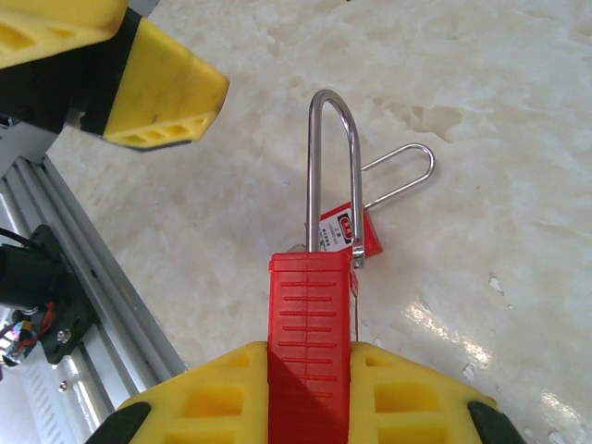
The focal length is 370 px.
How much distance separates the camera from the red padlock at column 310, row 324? ~3.3 inches
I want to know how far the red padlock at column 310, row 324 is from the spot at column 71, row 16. ~3.8 inches
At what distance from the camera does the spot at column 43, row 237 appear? ~18.5 inches
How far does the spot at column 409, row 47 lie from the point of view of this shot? ~12.1 inches
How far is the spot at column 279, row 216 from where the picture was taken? ~12.3 inches
